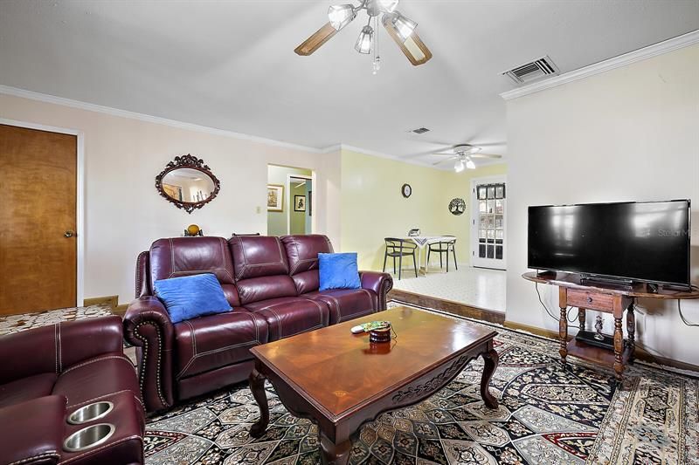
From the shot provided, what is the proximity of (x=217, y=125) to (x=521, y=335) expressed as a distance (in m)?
4.69

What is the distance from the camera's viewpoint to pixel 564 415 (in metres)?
1.70

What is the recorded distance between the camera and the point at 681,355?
2.23 metres

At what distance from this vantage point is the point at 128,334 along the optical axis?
62.9 inches

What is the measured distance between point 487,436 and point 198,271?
227 cm

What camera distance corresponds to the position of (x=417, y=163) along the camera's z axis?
22.4 ft

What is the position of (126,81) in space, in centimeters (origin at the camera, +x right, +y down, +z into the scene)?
(-227, -153, 298)

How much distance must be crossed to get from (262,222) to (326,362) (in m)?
4.03

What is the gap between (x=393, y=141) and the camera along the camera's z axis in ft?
17.0

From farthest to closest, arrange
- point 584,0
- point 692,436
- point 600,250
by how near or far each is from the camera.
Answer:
point 600,250 > point 584,0 > point 692,436

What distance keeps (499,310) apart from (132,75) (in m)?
4.60

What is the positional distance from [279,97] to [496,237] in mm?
5639

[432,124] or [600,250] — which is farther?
[432,124]

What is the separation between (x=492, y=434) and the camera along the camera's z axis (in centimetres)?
154

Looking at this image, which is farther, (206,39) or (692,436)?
(206,39)

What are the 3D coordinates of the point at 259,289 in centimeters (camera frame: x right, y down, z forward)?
(-80, 51, 264)

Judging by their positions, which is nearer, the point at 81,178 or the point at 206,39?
the point at 206,39

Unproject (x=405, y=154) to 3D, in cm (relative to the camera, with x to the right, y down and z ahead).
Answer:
(118, -163, 617)

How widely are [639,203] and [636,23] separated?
1.26m

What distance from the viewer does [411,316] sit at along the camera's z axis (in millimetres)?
2111

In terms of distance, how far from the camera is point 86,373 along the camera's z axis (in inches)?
50.4

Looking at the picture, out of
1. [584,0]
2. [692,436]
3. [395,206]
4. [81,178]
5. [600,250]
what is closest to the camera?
[692,436]

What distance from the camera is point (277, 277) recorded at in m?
2.81
